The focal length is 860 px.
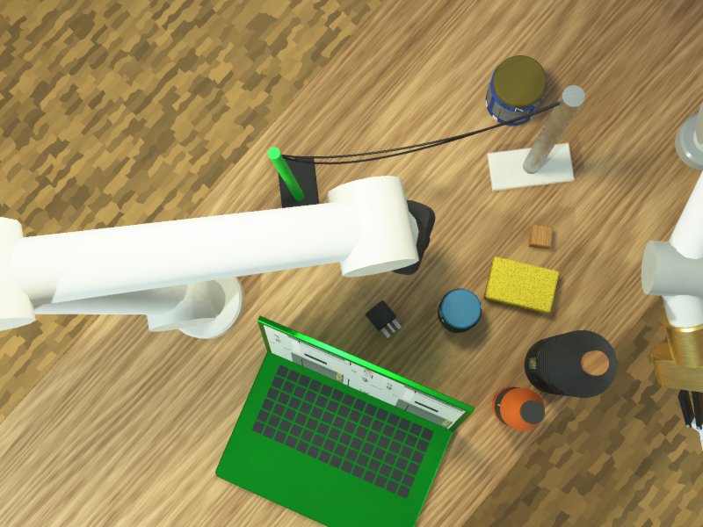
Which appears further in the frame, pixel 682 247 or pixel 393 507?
pixel 393 507

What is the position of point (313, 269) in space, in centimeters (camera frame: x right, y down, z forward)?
(-6.2, 0.9, 139.3)

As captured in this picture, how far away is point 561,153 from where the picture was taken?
137.8 centimetres

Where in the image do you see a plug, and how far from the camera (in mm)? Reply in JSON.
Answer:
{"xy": [382, 317], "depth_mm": 1335}

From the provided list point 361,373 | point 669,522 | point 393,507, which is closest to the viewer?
point 361,373

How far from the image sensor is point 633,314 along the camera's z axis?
4.439 ft

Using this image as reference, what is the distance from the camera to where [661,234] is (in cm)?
136.6

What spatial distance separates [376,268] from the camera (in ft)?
3.369

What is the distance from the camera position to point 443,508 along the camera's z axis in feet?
4.372

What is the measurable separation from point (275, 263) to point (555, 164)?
1.976ft

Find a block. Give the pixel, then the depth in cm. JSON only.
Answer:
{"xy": [540, 236], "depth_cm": 134.6}

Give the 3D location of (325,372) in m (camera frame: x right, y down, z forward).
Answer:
(-0.040, 0.168, 1.325)

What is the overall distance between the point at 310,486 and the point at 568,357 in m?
0.477

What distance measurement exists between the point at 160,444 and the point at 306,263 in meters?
0.543

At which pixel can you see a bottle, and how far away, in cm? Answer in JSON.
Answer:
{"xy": [572, 364], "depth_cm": 108.0}

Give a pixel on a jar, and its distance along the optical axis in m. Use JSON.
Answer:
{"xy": [460, 310], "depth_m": 1.276}

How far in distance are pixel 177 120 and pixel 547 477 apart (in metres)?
1.303

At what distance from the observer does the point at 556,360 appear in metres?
1.109

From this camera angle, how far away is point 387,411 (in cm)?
134.5

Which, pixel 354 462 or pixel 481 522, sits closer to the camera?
pixel 354 462

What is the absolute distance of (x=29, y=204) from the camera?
7.406 feet
